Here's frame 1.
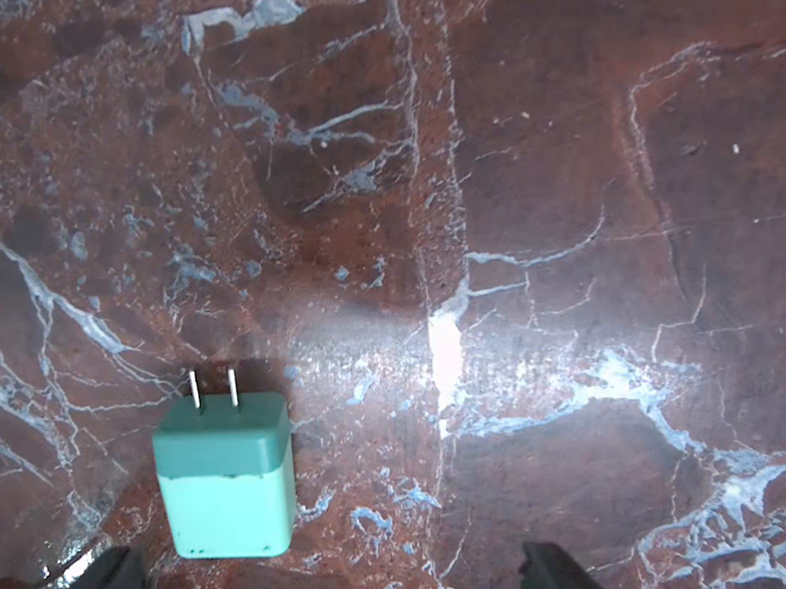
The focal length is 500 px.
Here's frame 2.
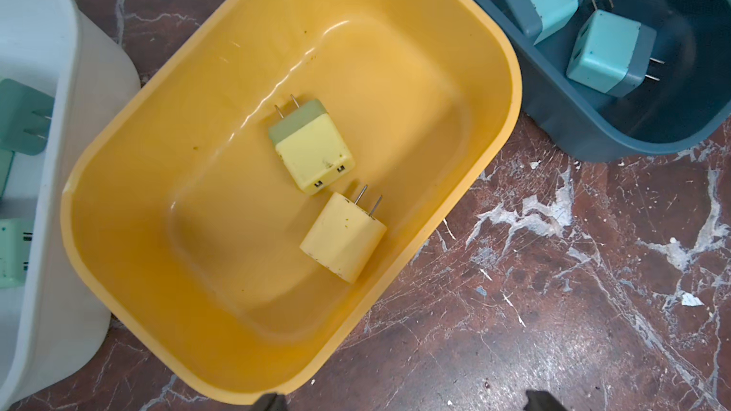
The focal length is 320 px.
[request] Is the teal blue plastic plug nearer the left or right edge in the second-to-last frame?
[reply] Left
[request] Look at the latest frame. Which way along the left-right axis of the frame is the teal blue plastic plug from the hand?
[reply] Right
